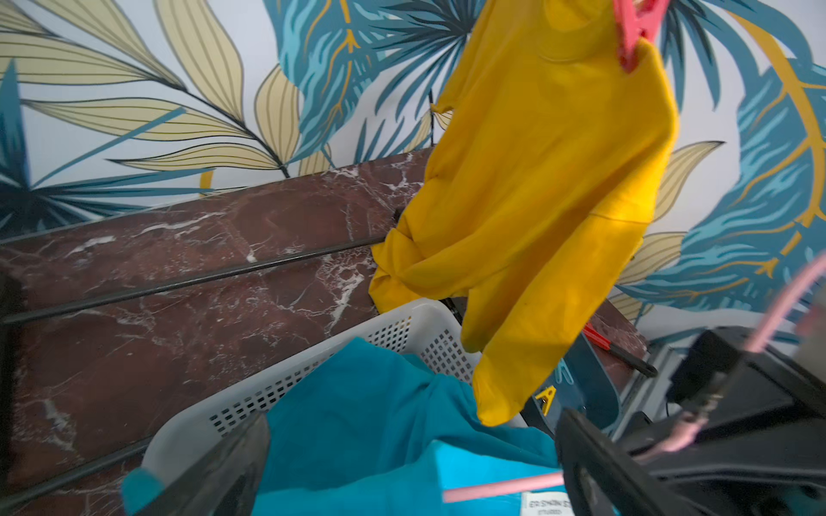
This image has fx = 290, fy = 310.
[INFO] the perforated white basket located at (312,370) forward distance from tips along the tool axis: 16.9 centimetres
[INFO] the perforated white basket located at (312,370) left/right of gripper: Left
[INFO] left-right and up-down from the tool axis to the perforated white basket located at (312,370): Left 10.9 centimetres, down 16.0 centimetres
